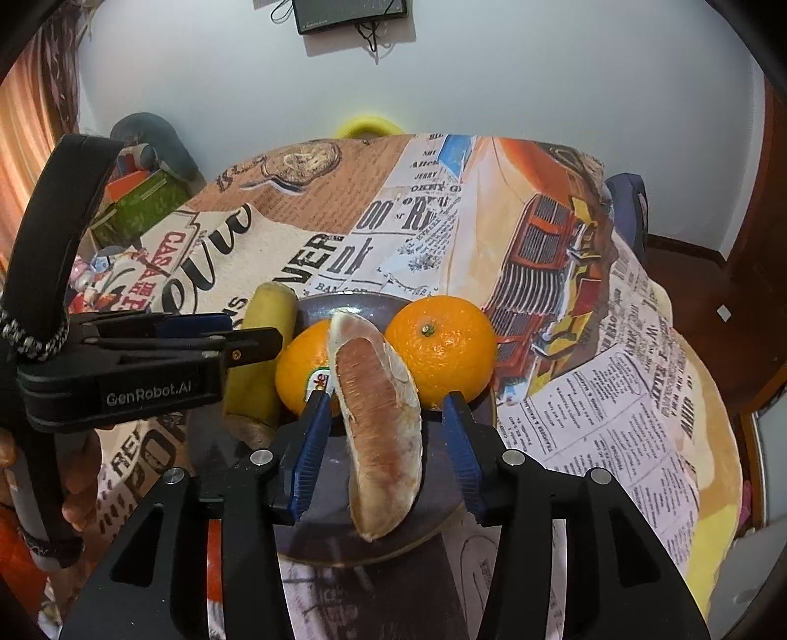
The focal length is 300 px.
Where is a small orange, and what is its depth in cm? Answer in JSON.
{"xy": [443, 338], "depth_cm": 15.2}
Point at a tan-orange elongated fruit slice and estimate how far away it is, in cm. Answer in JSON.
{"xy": [375, 387], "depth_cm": 13.2}
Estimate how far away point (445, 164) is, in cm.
36.7
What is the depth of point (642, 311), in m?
0.202
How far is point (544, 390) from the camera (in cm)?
17.5
